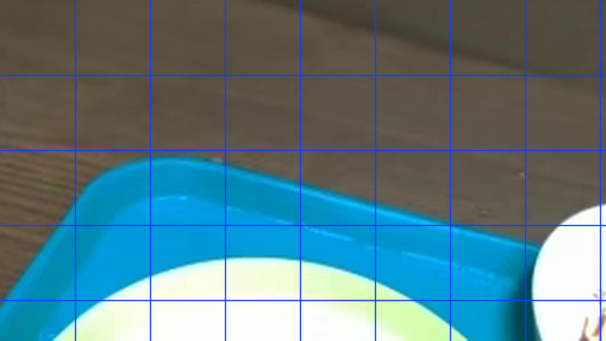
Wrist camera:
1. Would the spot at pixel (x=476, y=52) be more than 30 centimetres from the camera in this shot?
yep
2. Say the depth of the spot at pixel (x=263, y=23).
58.2 centimetres
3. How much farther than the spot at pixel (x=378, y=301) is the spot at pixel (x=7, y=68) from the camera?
13.7 centimetres
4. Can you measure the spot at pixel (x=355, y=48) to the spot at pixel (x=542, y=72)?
16.8 centimetres
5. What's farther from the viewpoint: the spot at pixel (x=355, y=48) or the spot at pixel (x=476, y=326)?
the spot at pixel (x=355, y=48)
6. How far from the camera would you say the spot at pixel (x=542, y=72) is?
61.0 centimetres
